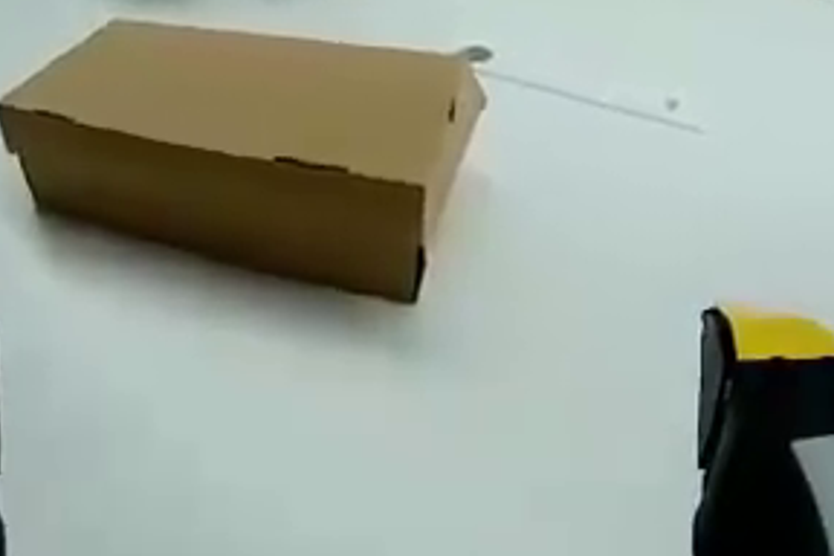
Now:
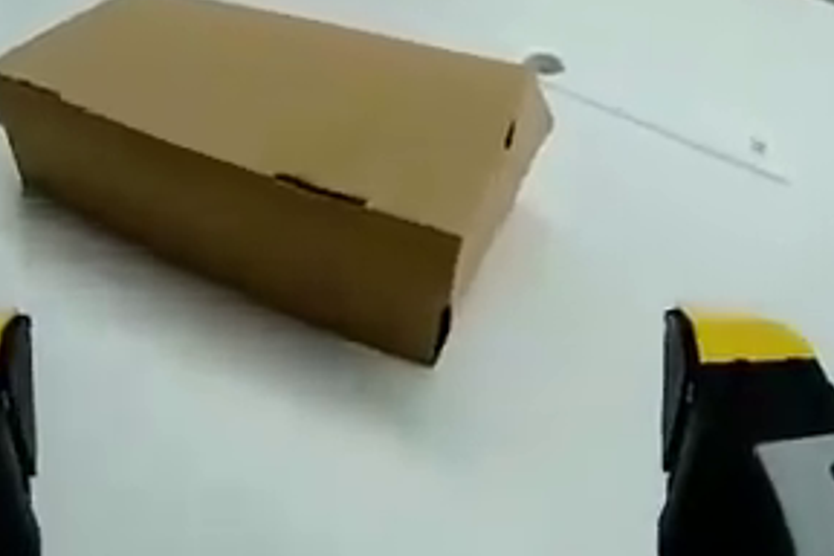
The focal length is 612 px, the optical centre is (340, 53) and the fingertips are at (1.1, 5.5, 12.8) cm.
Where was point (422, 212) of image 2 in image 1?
[390, 172]
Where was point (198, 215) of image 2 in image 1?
[205, 205]
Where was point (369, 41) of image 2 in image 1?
[321, 48]
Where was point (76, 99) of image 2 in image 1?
[88, 121]
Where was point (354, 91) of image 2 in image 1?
[321, 90]
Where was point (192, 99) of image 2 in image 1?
[190, 111]
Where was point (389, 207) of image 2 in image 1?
[365, 171]
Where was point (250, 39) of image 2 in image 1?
[220, 56]
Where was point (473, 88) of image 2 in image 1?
[417, 78]
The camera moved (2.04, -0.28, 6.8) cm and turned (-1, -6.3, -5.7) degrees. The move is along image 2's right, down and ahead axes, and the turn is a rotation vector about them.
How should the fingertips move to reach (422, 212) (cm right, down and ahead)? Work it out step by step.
Match in image 1: (390, 172)
Lens distortion: small
Without the rotation = (390, 172) rotated by (1, 6.3, 5.7) degrees = (446, 170)
Shift in y = 170 - 212 = -42 px
Pixels from centre = 170 - 53 = 117 px
Depth = (focal length * move down - pixels from centre * move ahead) / shift = (612 * (-0.28) - 117 * 6.8) / (-42) = (-171.36 - 795.6) / (-42) = -966.96 / (-42) = 23.0 cm
Right of the camera: about 3.2 cm
Down from the camera: about 6.2 cm
Offset = (right, down, depth) - fingertips = (3.2, 6.2, 23.0) - (1.1, 5.5, 12.8) = (2.1, 0.7, 10.2) cm
Between the fingers? no
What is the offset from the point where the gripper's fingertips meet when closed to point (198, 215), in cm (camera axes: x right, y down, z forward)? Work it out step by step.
Match in image 1: (205, 205)
Lens distortion: small
Without the rotation = (205, 205) rotated by (1, 6.3, 5.7) degrees = (261, 180)
Shift in x = 261 - 198 = 63 px
Pixels from centre = 261 - 340 = -79 px
Depth = (focal length * move right - pixels from centre * move ahead) / shift = (612 * 2.04 - (-79) * 6.8) / 63 = (1248.48 - (-537.2)) / 63 = 1785.68 / 63 = 28.3 cm
Right of the camera: about -6.9 cm
Down from the camera: about 7.9 cm
Offset = (right, down, depth) - fingertips = (-6.9, 7.9, 28.3) - (1.1, 5.5, 12.8) = (-8.0, 2.4, 15.5) cm
Between the fingers? no
